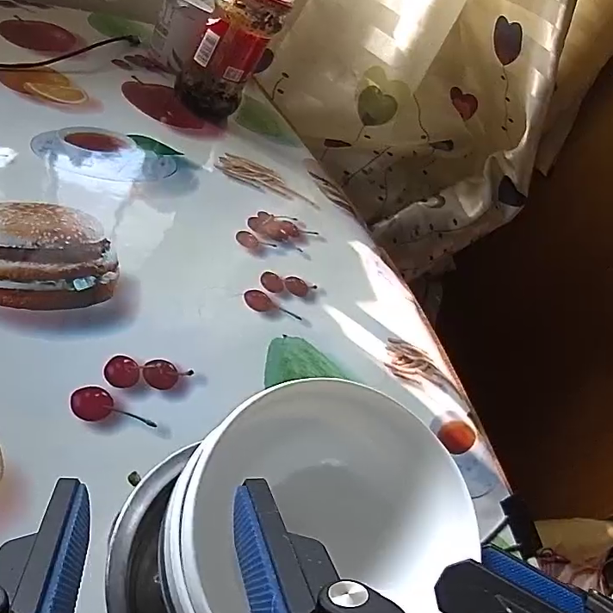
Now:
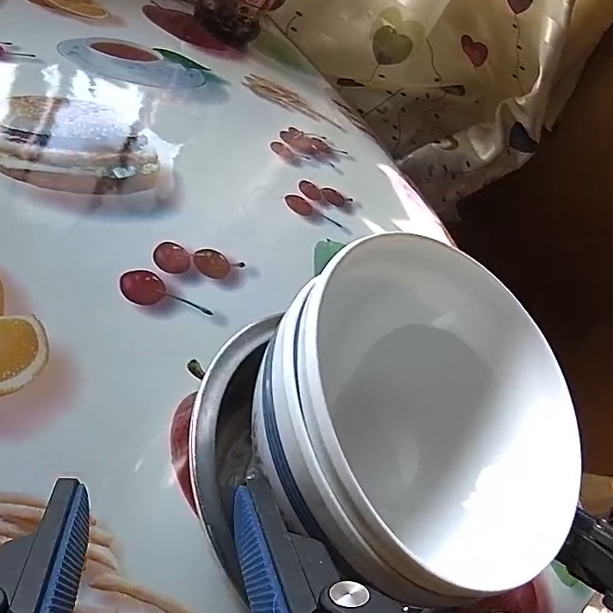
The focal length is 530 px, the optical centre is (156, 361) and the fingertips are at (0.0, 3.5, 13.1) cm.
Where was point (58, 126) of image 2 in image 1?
[23, 237]
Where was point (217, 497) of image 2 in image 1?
[127, 608]
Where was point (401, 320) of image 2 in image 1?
[309, 456]
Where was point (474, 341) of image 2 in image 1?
[384, 473]
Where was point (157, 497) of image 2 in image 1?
[94, 593]
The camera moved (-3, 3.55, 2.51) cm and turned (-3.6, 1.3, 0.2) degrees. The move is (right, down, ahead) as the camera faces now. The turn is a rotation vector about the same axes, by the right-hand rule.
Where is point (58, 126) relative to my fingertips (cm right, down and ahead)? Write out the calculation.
Same point in image 1: (23, 237)
Lens distortion: too large to triangulate
Estimated depth ~ 25.6 cm
Right of the camera ~ -5.2 cm
Down from the camera ~ -12.3 cm
Offset = (right, down, depth) - fingertips = (-5.2, -12.3, 25.6) - (0.0, 3.5, 13.1) = (-5.2, -15.8, 12.5) cm
Between the fingers? no
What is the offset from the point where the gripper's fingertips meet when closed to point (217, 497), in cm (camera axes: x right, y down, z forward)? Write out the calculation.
Same point in image 1: (127, 608)
Lens distortion: significant, but it mostly cancels in the depth
Without the rotation = (127, 608) rotated by (3.6, -1.3, -0.2) degrees = (117, 569)
Shift in x = 117 - 217 = -100 px
Pixels from centre = 117 - 156 = -39 px
Depth = (focal length * move right - pixels from centre * move ahead) / shift = (530 * (-3) - (-39) * 2.51) / (-100) = (-1590 - (-97.89)) / (-100) = -1492.11 / (-100) = 14.9 cm
Right of the camera = (x - centre x) * depth / focal length = (217 - 156) * 14.9 / 530 = 1.7 cm
Down from the camera = (y - centre y) * depth / focal length = (497 - 361) * 14.9 / 530 = 3.8 cm
Offset = (right, down, depth) - fingertips = (1.7, 3.8, 14.9) - (0.0, 3.5, 13.1) = (1.7, 0.3, 1.8) cm
Between the fingers? no
